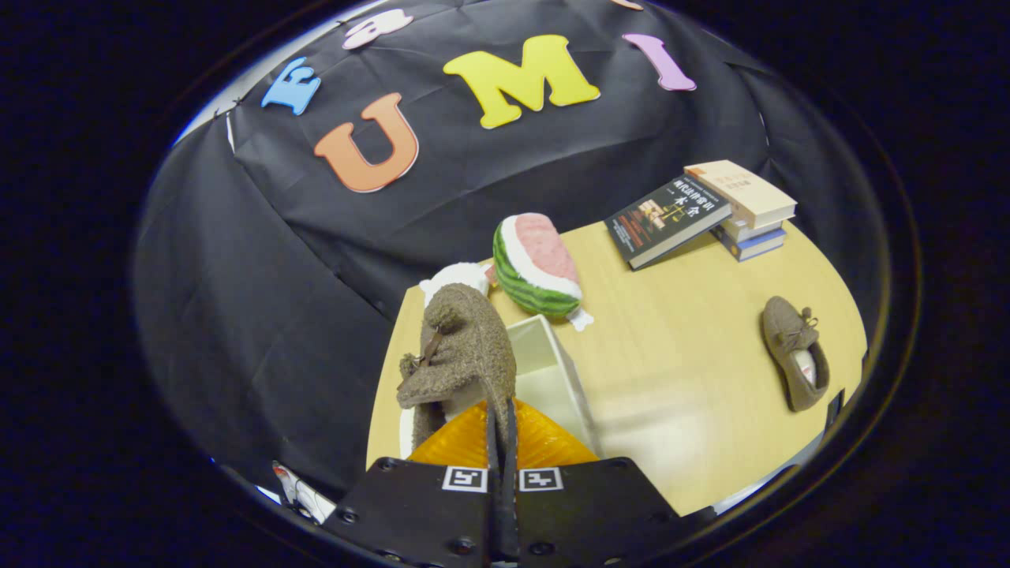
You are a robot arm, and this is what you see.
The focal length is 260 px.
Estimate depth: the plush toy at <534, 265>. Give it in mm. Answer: Somewhere near 440 mm.
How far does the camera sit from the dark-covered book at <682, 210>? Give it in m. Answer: Around 0.424 m.
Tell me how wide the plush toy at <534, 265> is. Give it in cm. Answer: Approximately 14.2 cm.
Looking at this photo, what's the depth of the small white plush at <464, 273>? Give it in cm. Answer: It's roughly 54.2 cm from the lens.
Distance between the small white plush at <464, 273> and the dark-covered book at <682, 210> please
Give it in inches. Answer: It's about 19.7 in.
